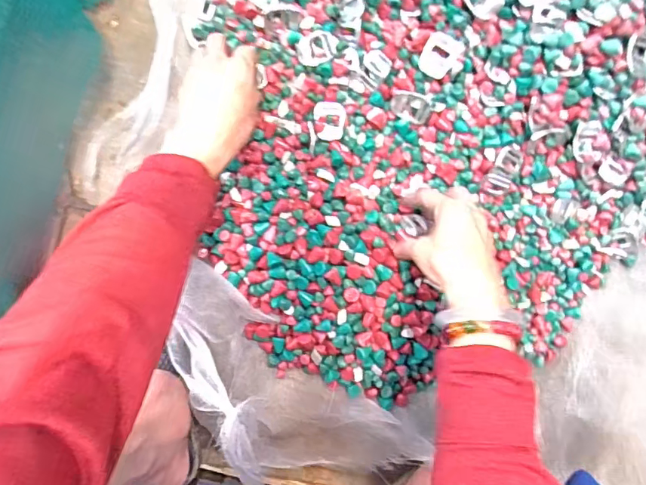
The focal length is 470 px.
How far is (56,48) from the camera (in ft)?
1.643

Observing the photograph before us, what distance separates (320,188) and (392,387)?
22.3cm

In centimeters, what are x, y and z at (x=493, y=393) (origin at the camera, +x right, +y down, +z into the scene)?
(11.1, 9.9, 30.8)

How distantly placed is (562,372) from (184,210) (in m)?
0.420

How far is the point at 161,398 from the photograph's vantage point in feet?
1.369

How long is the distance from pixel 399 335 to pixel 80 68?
44.6 cm

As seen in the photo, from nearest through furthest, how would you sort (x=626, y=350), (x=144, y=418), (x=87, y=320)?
1. (x=87, y=320)
2. (x=144, y=418)
3. (x=626, y=350)

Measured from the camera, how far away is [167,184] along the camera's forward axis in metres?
0.329

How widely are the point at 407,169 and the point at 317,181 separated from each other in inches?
3.81

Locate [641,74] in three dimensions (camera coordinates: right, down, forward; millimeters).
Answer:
(302, -159, 447)

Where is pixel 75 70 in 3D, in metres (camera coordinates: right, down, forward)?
(-0.270, -0.187, 0.513)

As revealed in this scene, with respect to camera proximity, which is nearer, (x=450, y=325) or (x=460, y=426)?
(x=460, y=426)

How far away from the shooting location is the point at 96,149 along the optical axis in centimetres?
47.3

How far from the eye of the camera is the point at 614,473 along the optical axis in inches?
20.46

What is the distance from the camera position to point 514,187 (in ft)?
1.614

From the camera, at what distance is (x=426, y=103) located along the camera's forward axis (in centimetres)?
48.3

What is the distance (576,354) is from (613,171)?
196 millimetres

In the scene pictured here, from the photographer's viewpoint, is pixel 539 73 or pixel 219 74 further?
pixel 539 73

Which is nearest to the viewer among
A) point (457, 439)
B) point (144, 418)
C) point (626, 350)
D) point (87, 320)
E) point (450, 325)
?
point (87, 320)

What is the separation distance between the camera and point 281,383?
499 mm

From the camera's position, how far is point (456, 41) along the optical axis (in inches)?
18.31

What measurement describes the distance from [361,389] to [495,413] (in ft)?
0.693

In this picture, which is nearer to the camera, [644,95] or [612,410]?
[644,95]
